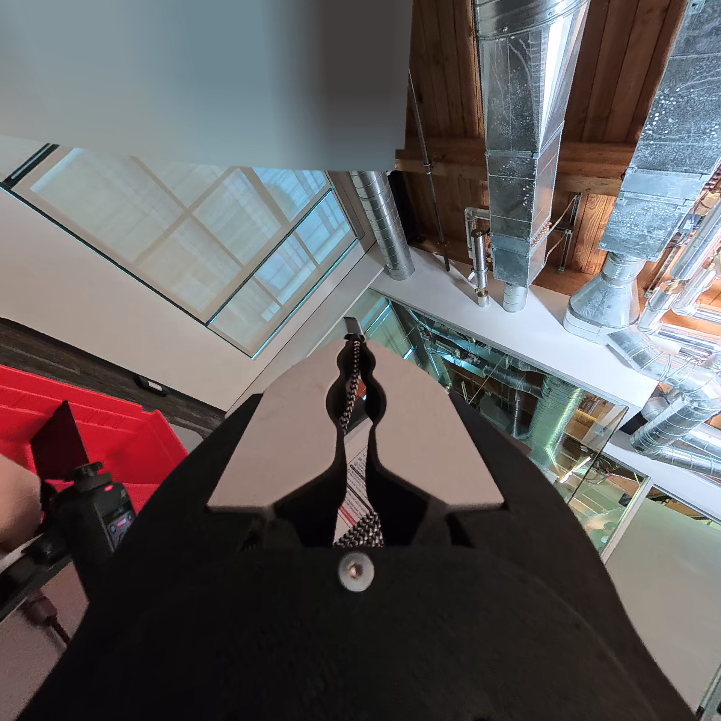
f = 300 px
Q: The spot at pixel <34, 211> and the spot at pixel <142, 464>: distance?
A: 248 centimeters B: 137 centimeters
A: A
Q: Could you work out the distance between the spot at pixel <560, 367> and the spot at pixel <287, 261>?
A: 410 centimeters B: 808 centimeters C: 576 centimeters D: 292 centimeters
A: D
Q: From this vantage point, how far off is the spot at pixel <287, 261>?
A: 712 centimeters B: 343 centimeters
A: B
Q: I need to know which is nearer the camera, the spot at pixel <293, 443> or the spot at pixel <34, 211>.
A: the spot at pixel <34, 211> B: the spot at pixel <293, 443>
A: B
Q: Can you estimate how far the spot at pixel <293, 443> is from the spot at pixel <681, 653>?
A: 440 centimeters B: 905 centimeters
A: A
